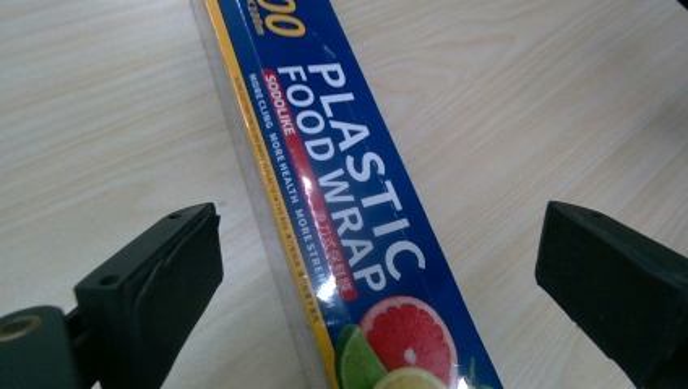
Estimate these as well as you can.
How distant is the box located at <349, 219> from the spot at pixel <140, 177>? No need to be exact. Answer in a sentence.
The Euclidean distance from the spot at pixel <140, 177> to the box located at <349, 219> measures 0.11 m.
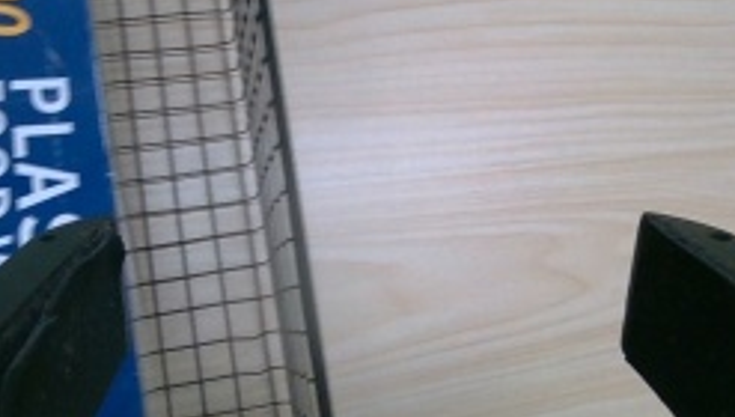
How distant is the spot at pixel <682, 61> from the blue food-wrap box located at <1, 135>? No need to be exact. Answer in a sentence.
The Euclidean distance from the blue food-wrap box located at <1, 135> to the spot at pixel <682, 61> measures 0.30 m.
